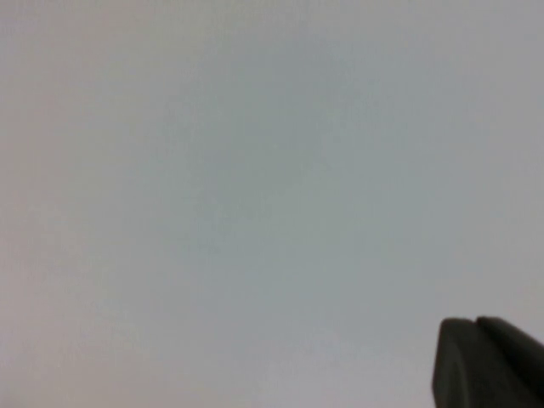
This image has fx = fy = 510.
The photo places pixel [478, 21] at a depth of eleven inches.
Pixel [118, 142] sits thirteen inches from the camera.
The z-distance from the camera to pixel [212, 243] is fourteen inches.
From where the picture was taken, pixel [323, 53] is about twelve inches away.
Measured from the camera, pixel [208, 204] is thirteen inches away.
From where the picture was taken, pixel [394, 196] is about twelve inches away.
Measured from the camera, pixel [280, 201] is thirteen inches away.
